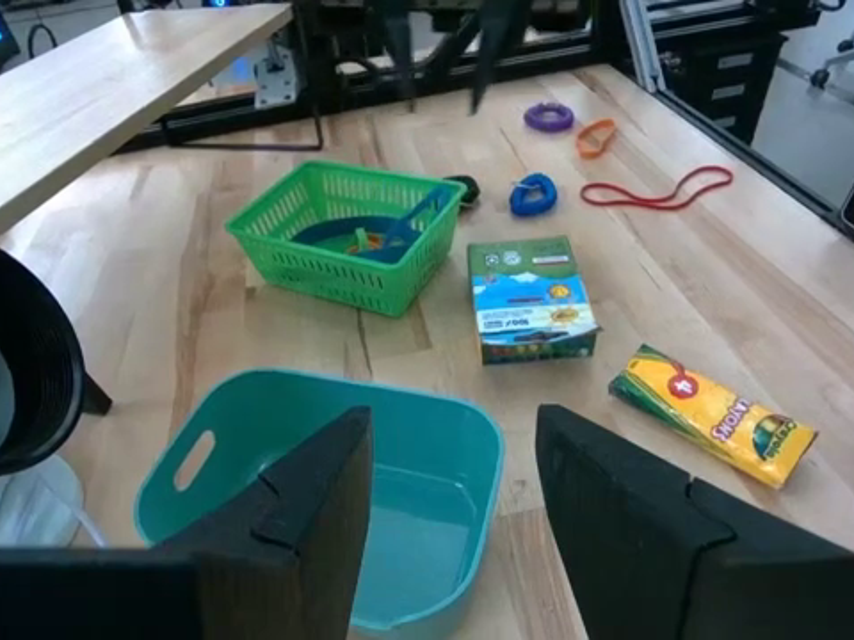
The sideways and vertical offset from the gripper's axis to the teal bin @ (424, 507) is zero centimetres left and thirteen centimetres down.
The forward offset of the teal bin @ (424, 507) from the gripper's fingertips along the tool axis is fifteen centimetres.
